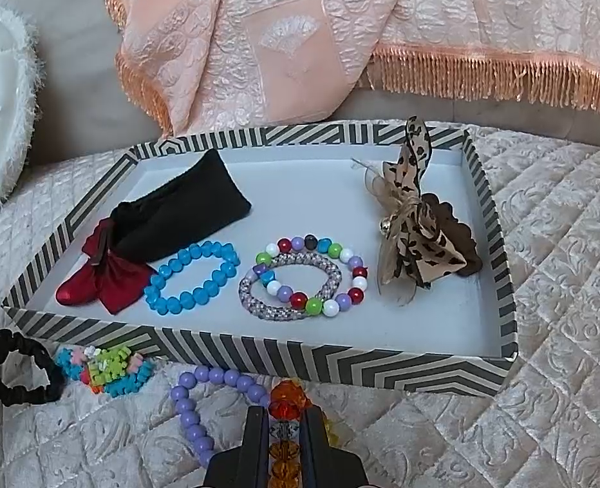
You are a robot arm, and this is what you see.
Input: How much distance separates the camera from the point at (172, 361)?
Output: approx. 8.3 in
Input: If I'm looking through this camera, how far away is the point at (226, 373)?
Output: approx. 7.8 in
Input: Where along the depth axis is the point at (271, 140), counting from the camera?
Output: approx. 14.2 in
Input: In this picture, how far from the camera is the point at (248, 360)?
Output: approx. 7.4 in
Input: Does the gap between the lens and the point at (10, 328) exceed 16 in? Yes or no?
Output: no
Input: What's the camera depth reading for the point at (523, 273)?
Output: approx. 9.1 in
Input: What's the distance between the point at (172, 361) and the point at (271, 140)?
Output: approx. 8.8 in
